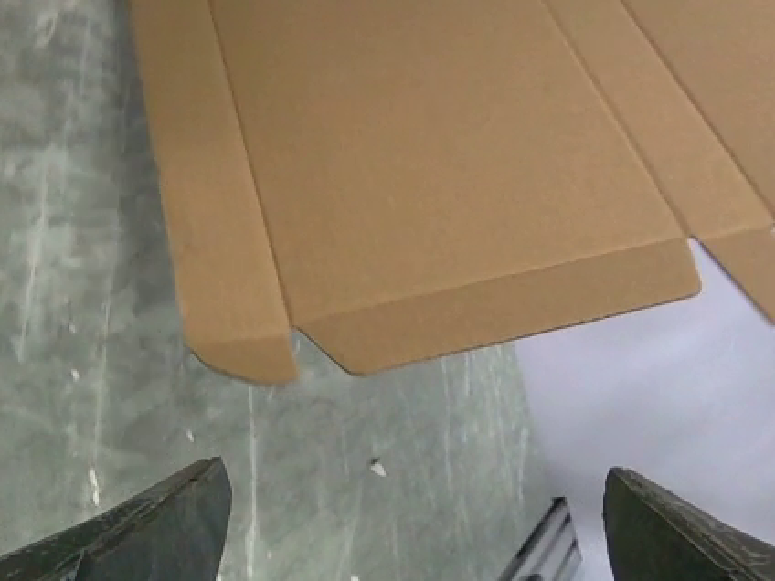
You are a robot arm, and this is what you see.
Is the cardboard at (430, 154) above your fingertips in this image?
Yes.
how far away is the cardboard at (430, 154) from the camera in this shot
The camera is separated from the cardboard by 22.5 cm.
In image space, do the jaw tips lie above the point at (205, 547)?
Yes.
